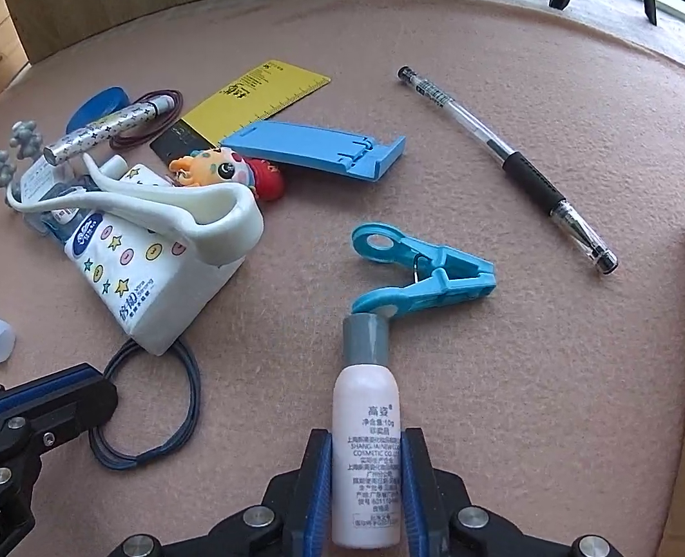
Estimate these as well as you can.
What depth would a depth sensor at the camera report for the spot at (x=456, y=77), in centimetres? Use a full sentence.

By my estimate, the spot at (x=456, y=77) is 19.9 cm from the camera.

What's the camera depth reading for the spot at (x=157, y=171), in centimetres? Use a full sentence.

From where the picture was taken, the spot at (x=157, y=171) is about 19.2 cm away.

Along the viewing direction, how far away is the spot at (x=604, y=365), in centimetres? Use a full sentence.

The spot at (x=604, y=365) lies at roughly 12.1 cm from the camera.

